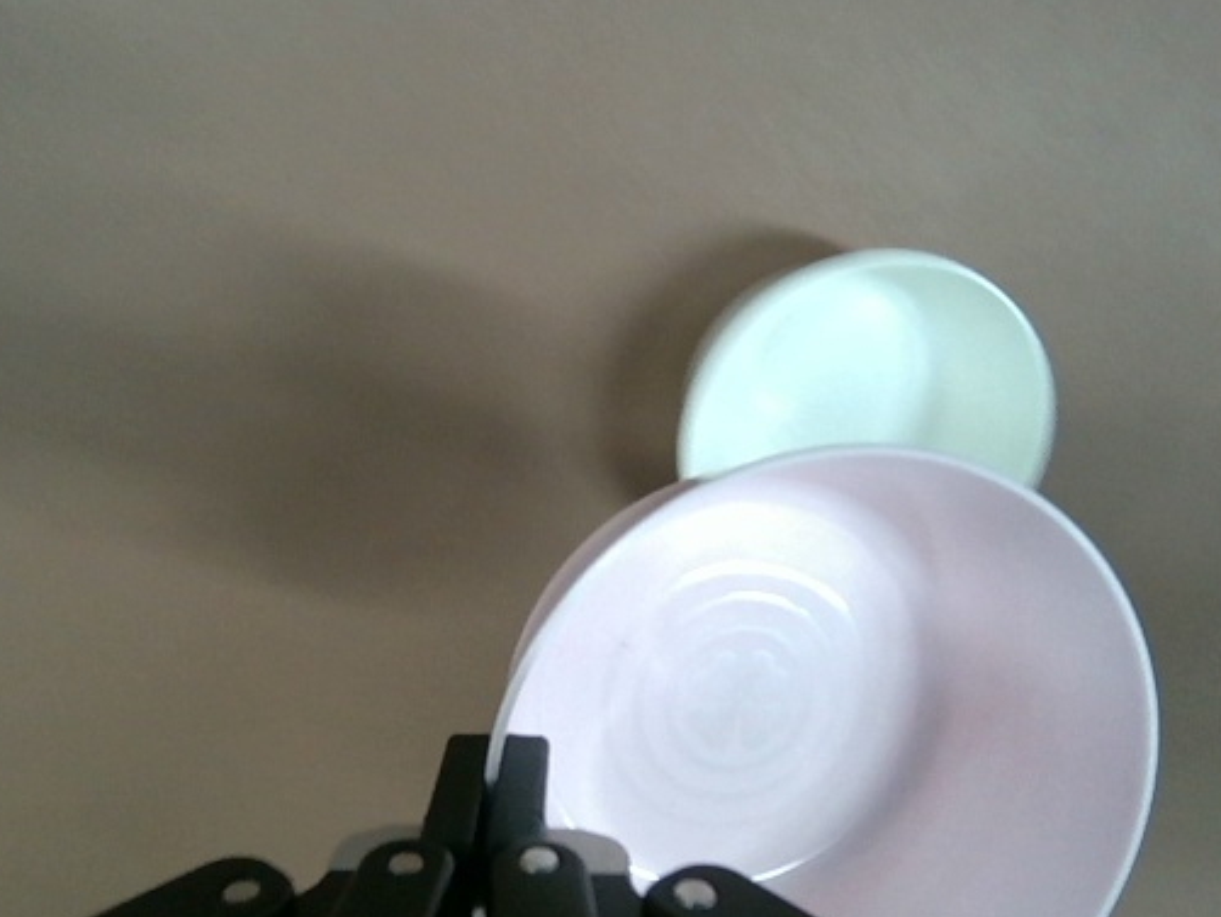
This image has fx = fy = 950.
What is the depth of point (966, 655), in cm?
18.3
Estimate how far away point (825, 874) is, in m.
0.192
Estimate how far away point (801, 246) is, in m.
0.308
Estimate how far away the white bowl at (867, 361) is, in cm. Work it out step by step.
True size ≈ 11.0 cm
Opposite edges: (699, 361), (1049, 370)
Apparent size = √((1049 - 699)² + (370 - 361)²) = 350 px
Depth = focal length × true size / apparent size = 950 × 11.0 / 350 = 29.9 cm
